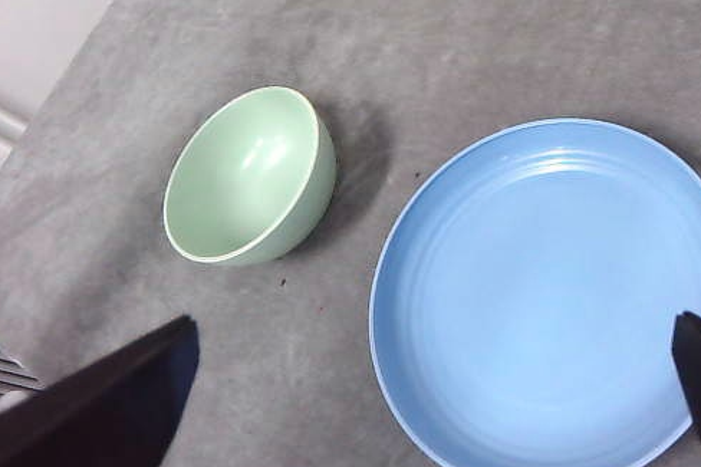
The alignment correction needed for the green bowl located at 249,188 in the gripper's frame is 0.147m to the left and 0.121m down.
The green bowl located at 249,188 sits 0.417m from the gripper's fingertips.
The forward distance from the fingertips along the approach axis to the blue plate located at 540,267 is 0.220m.
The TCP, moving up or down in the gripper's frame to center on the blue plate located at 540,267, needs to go 0.108m down.
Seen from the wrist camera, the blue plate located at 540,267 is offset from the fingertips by 0.059m to the right.
